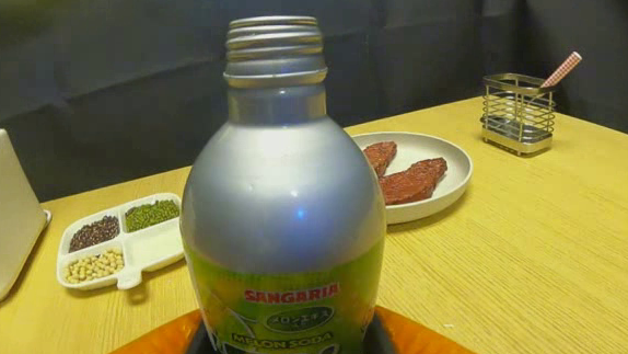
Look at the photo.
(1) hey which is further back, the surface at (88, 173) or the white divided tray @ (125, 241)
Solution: The surface at (88, 173).
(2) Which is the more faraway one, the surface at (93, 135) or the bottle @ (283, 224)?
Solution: The surface at (93, 135).
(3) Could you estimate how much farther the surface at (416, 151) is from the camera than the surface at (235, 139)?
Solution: Approx. 32.3 centimetres.
